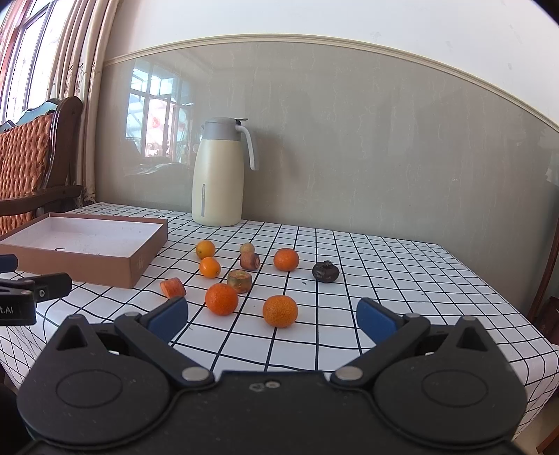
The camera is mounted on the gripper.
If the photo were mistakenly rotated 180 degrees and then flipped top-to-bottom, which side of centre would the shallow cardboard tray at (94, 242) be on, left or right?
right
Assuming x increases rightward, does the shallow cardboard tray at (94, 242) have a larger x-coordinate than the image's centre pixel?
no
